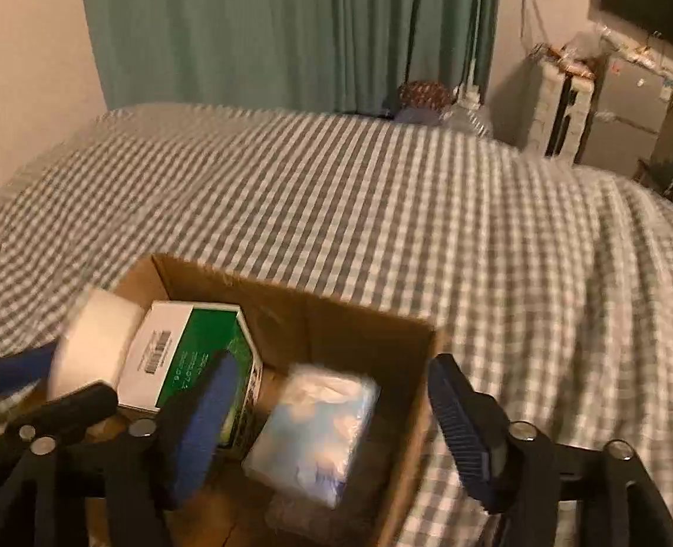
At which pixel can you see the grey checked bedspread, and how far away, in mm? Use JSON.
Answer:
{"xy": [451, 221], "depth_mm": 390}

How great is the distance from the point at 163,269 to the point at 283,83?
58.68 inches

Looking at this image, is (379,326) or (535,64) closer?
(379,326)

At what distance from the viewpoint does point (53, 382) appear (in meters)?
0.17

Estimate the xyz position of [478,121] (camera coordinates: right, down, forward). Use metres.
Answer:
(0.596, -0.632, 1.346)

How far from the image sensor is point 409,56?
1.86 metres

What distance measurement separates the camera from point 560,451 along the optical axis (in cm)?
7.4

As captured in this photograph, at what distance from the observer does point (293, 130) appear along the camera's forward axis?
1.764 feet

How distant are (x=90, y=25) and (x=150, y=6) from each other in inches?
9.51

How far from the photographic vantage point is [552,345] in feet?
0.88

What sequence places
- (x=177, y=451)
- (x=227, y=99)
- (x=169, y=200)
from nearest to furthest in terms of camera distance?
(x=177, y=451) → (x=169, y=200) → (x=227, y=99)

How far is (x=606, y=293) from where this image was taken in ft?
0.92

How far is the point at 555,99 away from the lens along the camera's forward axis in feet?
4.15

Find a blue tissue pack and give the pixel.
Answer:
[315, 427]

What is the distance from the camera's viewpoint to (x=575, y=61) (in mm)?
1254

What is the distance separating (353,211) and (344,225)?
0.076ft

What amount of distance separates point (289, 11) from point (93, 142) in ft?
4.09

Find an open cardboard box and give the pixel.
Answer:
[410,433]

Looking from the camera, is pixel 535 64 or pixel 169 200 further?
pixel 535 64

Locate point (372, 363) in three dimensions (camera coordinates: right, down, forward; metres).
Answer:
(0.024, 0.060, 0.237)
